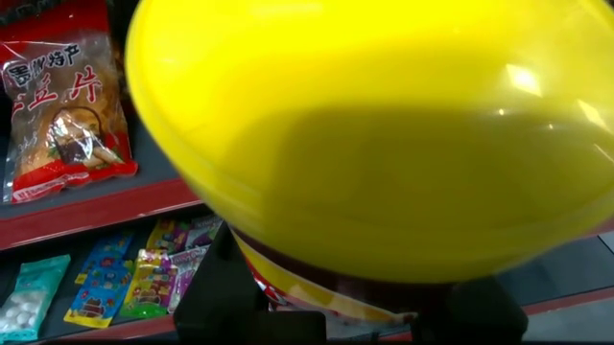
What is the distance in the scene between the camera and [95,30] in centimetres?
42.4

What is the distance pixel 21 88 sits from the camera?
0.411 meters

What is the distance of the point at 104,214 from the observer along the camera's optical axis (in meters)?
0.372

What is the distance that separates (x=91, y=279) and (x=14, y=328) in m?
0.167

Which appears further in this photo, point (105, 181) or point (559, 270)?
point (559, 270)

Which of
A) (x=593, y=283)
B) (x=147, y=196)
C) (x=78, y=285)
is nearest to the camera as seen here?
(x=147, y=196)

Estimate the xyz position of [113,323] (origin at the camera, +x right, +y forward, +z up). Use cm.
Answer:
(-42.5, 66.7, -32.3)

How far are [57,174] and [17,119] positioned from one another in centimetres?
10.4

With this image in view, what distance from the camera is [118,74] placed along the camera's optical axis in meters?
0.465

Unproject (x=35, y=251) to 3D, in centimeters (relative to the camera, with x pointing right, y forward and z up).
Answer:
(-72.9, 81.8, -20.5)

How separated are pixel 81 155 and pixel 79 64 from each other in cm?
12.6

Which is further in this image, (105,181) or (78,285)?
(78,285)

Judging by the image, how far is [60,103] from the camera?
0.381m

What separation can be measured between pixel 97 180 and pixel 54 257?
2.018 feet

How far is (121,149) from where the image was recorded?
1.258 feet

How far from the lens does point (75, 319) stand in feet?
2.198

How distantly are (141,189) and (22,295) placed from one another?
0.652 meters

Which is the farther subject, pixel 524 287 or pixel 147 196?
pixel 524 287

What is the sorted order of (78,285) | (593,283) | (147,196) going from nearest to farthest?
(147,196)
(78,285)
(593,283)

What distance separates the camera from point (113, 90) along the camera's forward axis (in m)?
0.420

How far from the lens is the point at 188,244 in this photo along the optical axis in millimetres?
763

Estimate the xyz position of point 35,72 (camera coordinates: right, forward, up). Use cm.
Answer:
(-36.2, 40.8, 13.5)

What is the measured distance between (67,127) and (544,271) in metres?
1.255
